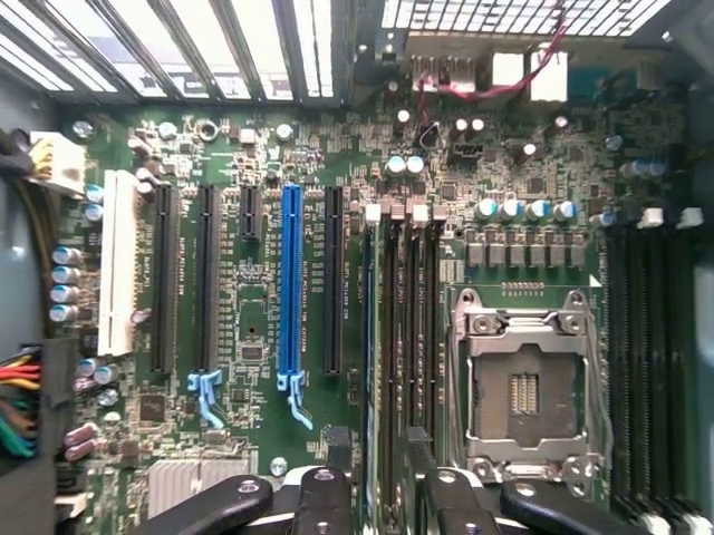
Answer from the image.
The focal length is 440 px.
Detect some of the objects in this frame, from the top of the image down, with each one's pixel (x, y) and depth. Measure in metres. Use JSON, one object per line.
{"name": "red wire", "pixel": [549, 52], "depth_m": 0.191}
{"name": "black expansion slot", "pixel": [334, 195], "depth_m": 0.215}
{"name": "green computer motherboard", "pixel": [505, 206], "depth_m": 0.219}
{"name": "black expansion slot", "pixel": [250, 213], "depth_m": 0.210}
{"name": "white expansion slot", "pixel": [119, 220], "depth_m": 0.206}
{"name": "black expansion slot", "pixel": [166, 223], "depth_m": 0.209}
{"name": "black memory slot", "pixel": [433, 232], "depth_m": 0.215}
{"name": "black memory slot", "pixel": [208, 239], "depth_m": 0.210}
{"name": "black memory slot", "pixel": [617, 278], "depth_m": 0.225}
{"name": "black memory slot", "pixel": [637, 279], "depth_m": 0.224}
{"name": "black memory slot", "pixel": [389, 285], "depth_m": 0.220}
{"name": "black memory slot", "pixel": [679, 287], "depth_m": 0.226}
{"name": "black memory slot", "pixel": [412, 322], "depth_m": 0.219}
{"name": "blue expansion slot", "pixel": [290, 377], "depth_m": 0.206}
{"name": "black memory slot", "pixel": [659, 396], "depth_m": 0.220}

